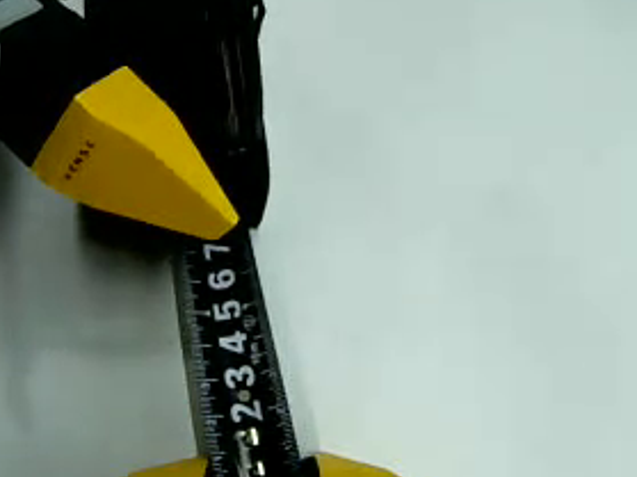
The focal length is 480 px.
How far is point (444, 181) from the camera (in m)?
0.169
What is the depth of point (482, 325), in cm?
14.3
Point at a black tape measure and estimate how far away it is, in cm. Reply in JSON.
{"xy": [238, 391], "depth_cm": 11.3}
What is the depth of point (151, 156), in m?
0.111
